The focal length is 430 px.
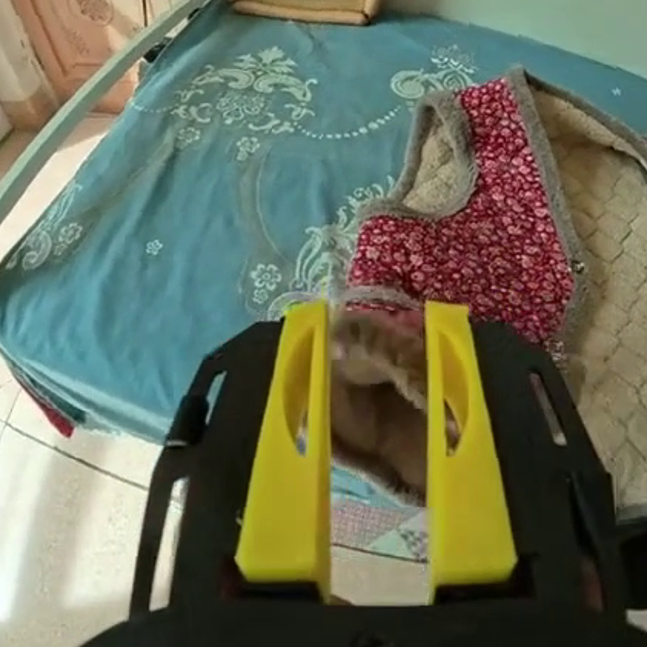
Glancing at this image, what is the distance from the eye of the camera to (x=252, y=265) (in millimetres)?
638

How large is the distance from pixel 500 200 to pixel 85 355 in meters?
0.681

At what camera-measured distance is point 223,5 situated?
0.964 metres

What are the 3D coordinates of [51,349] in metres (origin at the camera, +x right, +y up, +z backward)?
(-0.424, -0.040, -0.601)

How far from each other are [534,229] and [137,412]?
0.640 m

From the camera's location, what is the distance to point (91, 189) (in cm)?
72.4

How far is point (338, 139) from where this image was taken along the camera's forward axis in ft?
2.482

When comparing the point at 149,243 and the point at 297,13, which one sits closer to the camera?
the point at 149,243

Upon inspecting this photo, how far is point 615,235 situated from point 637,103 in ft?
1.766

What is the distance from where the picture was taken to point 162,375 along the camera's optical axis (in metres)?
0.572

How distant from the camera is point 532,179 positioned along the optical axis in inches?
23.80

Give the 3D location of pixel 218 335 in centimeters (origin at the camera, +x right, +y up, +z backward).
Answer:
(-14.5, -1.7, -58.8)

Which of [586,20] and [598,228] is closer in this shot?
[598,228]

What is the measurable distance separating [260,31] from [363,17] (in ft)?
0.865

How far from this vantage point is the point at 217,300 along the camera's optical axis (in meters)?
0.614

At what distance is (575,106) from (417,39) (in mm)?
464

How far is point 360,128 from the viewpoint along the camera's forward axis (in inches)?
30.21

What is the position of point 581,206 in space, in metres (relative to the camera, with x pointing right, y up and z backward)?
(0.429, 0.199, -0.623)

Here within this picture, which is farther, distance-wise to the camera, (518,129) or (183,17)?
(183,17)

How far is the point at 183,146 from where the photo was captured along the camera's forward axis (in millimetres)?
760

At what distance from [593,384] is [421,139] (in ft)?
1.561
